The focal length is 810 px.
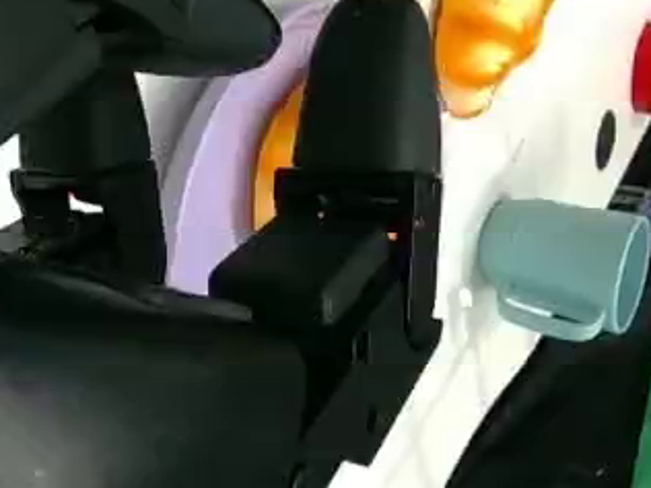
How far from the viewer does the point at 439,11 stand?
0.423 metres

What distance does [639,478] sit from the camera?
95.2 centimetres

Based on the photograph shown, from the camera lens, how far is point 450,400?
562 millimetres

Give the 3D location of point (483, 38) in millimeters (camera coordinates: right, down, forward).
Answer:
(83, -109, 418)

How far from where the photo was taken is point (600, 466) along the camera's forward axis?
97.1cm

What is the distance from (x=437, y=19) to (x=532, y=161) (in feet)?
0.678

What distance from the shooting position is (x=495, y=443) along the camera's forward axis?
1020 millimetres

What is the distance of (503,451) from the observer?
1.009m

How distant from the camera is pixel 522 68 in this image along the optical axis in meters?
0.543

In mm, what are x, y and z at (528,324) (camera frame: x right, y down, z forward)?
(132, 52, 535)

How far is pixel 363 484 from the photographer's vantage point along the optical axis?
1.582ft

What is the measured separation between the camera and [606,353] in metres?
1.072

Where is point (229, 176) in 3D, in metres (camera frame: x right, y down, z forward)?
(-0.036, -0.026, 0.301)
